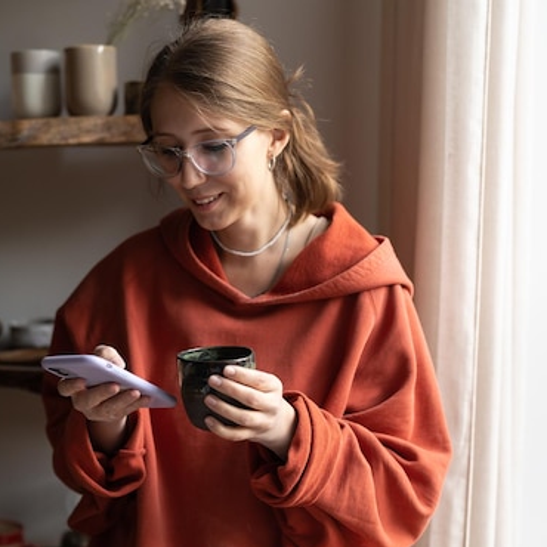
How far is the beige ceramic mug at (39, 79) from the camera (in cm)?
181.1
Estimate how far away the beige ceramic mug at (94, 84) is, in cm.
178.0
